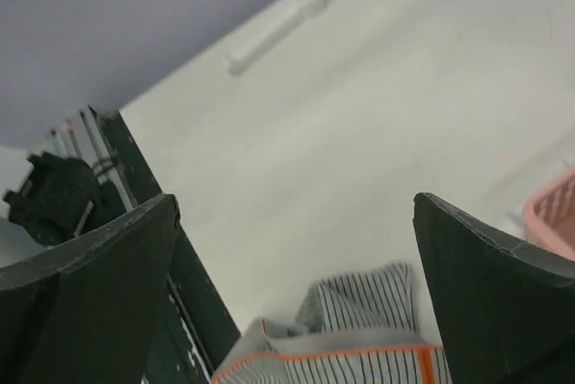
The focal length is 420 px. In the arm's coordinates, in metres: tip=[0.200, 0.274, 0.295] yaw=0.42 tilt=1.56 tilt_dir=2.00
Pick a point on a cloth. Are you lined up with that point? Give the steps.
Cloth: pixel (350, 342)
Where the gripper would land if lowered straight down: (379, 345)
Offset right in the picture ≈ -0.023 m
Offset up in the picture ≈ 0.005 m
Picture right, in the arm's axes = (cos(yaw), sin(yaw)) = (cos(0.42), sin(0.42)) = (0.913, 0.408)
Picture up, in the arm's axes = (-sin(yaw), cos(yaw)) = (-0.408, 0.913)
Move = offset right × picture right + offset up × picture up = -0.023 × (0.913, 0.408) + 0.005 × (-0.408, 0.913) = (-0.023, -0.005) m
Goal = tip + move = (0.200, 0.274) + (-0.023, -0.005) = (0.177, 0.269) m
Length of the move = √((-0.023)² + (-0.005)²) = 0.024 m
Lined up (within 0.02 m)? 0.024 ≥ 0.02, so no
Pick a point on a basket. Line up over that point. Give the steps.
Basket: pixel (574, 205)
Where the gripper would land if lowered straight down: (379, 345)
Offset right in the picture ≈ 0.183 m
Offset up in the picture ≈ 0.115 m
Picture right, in the arm's axes = (cos(yaw), sin(yaw)) = (cos(0.42), sin(0.42)) = (0.913, 0.408)
Picture up, in the arm's axes = (-sin(yaw), cos(yaw)) = (-0.408, 0.913)
Move = offset right × picture right + offset up × picture up = 0.183 × (0.913, 0.408) + 0.115 × (-0.408, 0.913) = (0.120, 0.180) m
Goal = tip + move = (0.200, 0.274) + (0.120, 0.180) = (0.320, 0.454) m
Length of the move = √(0.120² + 0.180²) = 0.216 m
Lined up before moving (within 0.02 m)? 0.216 ≥ 0.02, so no
